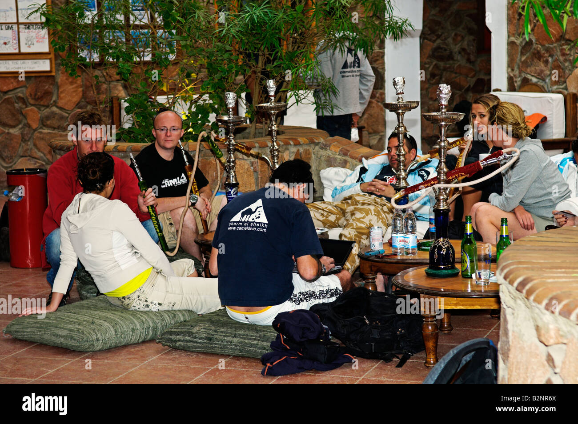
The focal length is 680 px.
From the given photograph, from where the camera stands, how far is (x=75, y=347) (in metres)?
3.58

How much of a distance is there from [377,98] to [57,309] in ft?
18.2

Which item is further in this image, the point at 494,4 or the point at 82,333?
the point at 494,4

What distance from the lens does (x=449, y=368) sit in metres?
2.05

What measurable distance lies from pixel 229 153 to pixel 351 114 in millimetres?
2924

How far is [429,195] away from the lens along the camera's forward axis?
16.5ft

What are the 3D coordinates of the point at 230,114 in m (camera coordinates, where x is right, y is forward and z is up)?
(-0.42, 4.90, 0.71)

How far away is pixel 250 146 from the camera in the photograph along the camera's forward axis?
586 cm

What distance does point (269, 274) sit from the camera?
3.37m

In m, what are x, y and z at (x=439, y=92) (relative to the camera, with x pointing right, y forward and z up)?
(0.83, 3.73, 0.66)

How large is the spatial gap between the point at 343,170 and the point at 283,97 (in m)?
1.06

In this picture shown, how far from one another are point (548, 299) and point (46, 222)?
3.68 meters

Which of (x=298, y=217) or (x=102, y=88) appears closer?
(x=298, y=217)

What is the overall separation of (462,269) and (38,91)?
20.4 ft

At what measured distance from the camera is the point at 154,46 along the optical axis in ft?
22.6

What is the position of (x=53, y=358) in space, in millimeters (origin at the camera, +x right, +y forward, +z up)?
(-1237, 3559, -766)

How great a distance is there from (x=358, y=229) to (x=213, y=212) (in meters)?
1.16

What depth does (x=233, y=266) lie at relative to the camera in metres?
3.37

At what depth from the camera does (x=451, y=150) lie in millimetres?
5801

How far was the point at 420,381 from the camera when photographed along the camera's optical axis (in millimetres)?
3137
